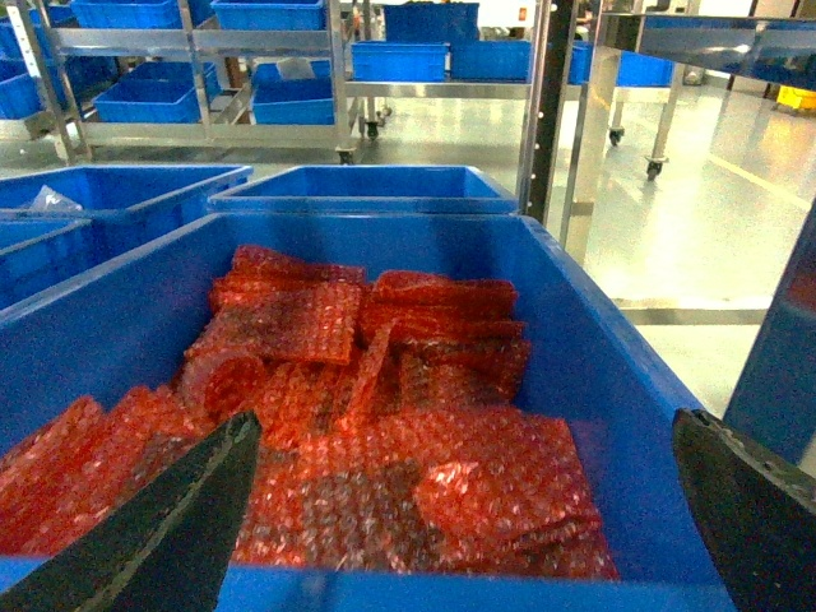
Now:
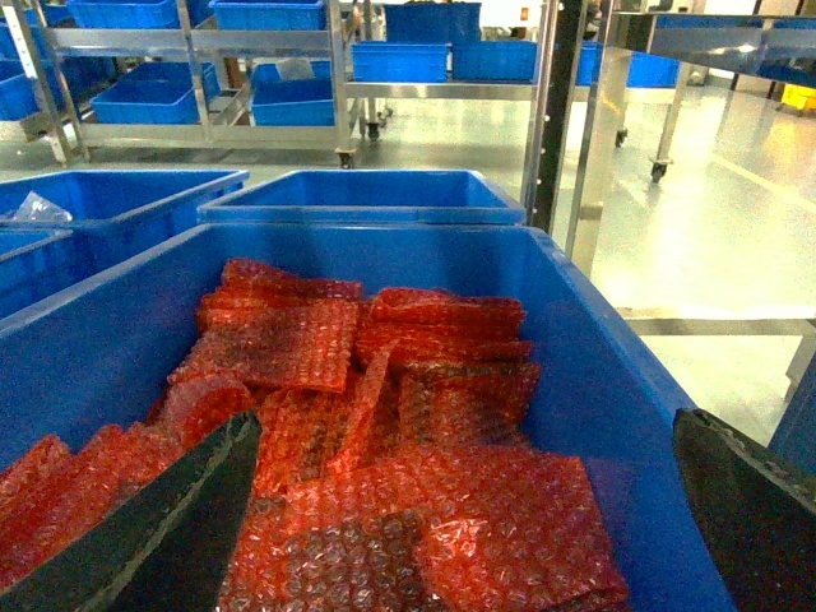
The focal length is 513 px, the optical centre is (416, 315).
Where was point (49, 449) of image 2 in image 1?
[84, 407]
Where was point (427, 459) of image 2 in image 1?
[426, 416]
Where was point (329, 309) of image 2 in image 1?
[334, 291]
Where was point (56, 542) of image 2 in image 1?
[104, 475]
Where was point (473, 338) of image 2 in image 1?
[468, 317]
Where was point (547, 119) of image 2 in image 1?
[541, 116]
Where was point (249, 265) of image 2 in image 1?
[257, 252]
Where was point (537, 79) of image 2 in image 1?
[531, 78]
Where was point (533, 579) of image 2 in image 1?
[518, 509]
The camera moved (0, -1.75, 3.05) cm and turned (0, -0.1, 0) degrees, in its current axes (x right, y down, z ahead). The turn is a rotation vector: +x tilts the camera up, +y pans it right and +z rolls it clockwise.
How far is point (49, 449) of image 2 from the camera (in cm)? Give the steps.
In image 1: (84, 407)
Lens distortion: small
With the camera's turn undone = (84, 407) rotated by (0, 0.1, 0) degrees = (85, 407)
Shift in y = 407 − 449 = -42 px
Pixels from centre = 407 − 315 = 92 px
Depth = (focal length × move down − pixels from centre × move ahead) / shift = (513 × (-1.75) − 92 × 3.05) / (-42) = (-897.75 − 280.6) / (-42) = -1178.35 / (-42) = 28.1 cm
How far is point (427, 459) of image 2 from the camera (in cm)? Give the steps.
In image 1: (426, 416)
Lens distortion: small
With the camera's turn undone = (426, 416) rotated by (0, 0.1, 0) degrees = (427, 416)
Shift in y = 416 − 459 = -43 px
Pixels from centre = 416 − 315 = 101 px
Depth = (focal length × move down − pixels from centre × move ahead) / shift = (513 × (-1.75) − 101 × 3.05) / (-43) = (-897.75 − 308.05) / (-43) = -1205.8 / (-43) = 28.0 cm
